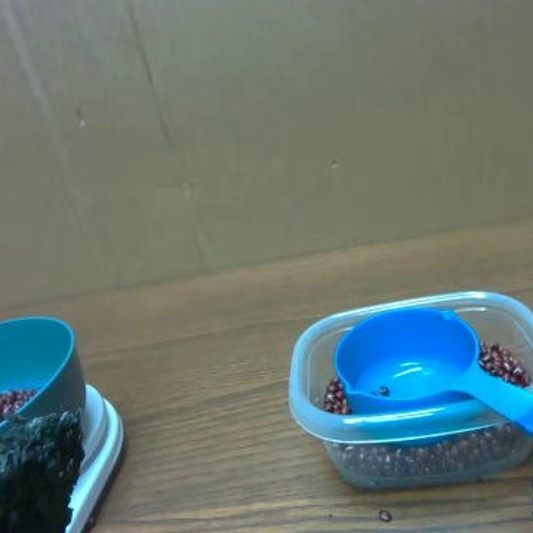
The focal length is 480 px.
Query: The blue scoop at <406, 353> sideways from the fingers: how far?
Result: right: 6.0 cm
Query: State the lateral offset of the blue bowl at <12, 356> with respect to the gripper tips.
Result: left: 24.2 cm
Query: How far is it from the fingertips to the white scale at <104, 434>?
Result: about 31.6 cm
Query: gripper pushed 40 cm where it points... still short of the blue bowl at <12, 356>? Answer yes or no.
Result: no
Query: For this image, determine the depth of the blue scoop at <406, 353>.
Result: about 33.5 cm
